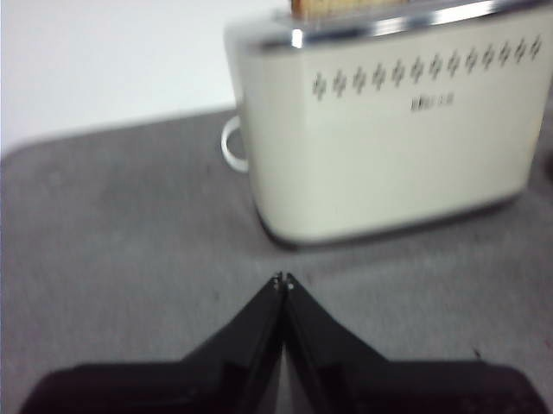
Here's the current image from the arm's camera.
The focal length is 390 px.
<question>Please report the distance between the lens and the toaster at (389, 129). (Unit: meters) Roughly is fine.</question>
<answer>0.28 m</answer>
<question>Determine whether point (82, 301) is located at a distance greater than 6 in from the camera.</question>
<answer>yes</answer>
